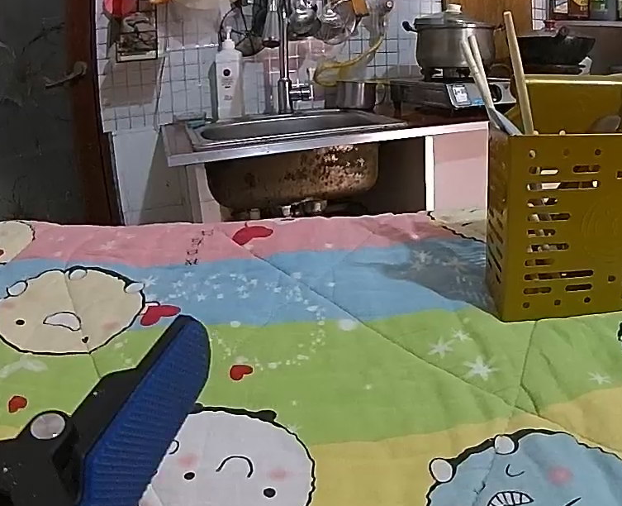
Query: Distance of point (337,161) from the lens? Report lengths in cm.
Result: 121.7 centimetres
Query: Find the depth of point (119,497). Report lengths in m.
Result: 0.078 metres
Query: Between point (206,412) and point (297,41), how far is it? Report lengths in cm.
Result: 146.9 centimetres
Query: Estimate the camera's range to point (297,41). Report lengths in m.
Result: 1.531 metres
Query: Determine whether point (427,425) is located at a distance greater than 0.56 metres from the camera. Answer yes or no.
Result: no
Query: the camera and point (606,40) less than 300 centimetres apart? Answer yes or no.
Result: yes
